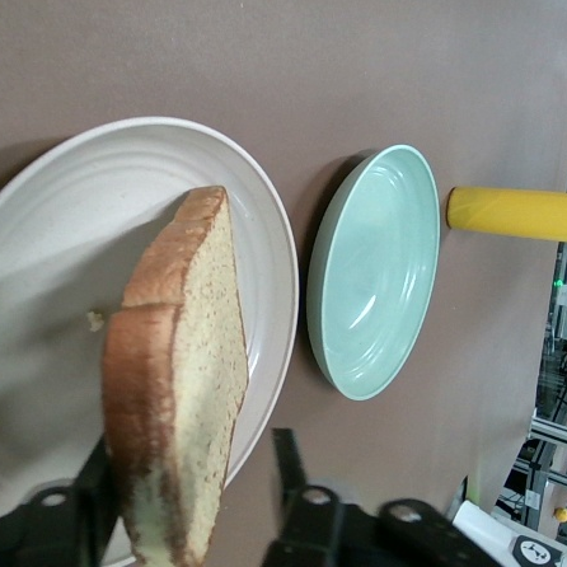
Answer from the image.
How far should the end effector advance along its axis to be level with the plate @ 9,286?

About 0.019 m.

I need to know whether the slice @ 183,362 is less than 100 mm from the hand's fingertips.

Yes.

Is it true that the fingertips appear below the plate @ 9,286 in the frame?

Yes.

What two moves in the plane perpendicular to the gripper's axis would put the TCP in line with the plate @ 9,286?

0.070 m left, then 0.054 m up.

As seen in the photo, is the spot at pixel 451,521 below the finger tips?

Yes.

